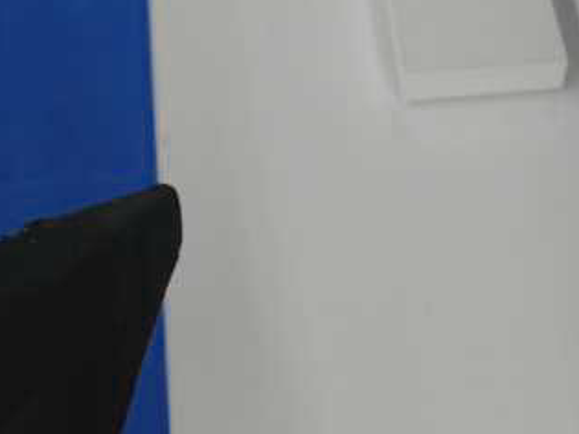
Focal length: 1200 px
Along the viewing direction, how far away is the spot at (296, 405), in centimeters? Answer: 34.2
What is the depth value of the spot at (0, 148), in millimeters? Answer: 395
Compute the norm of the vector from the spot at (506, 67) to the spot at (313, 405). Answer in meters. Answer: 0.129
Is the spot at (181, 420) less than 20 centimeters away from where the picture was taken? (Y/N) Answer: N
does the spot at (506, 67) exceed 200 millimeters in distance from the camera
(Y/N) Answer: Y
